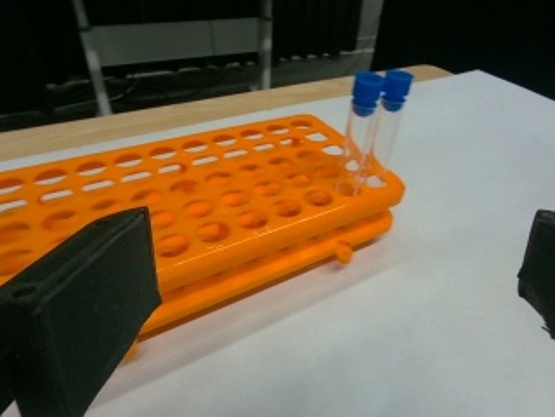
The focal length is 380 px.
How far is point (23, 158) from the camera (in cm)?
31.6
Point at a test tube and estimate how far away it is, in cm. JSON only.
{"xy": [370, 82], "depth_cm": 19.3}
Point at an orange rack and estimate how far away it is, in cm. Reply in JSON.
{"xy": [236, 186], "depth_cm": 23.4}
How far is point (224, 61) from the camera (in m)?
2.195
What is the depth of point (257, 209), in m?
0.218
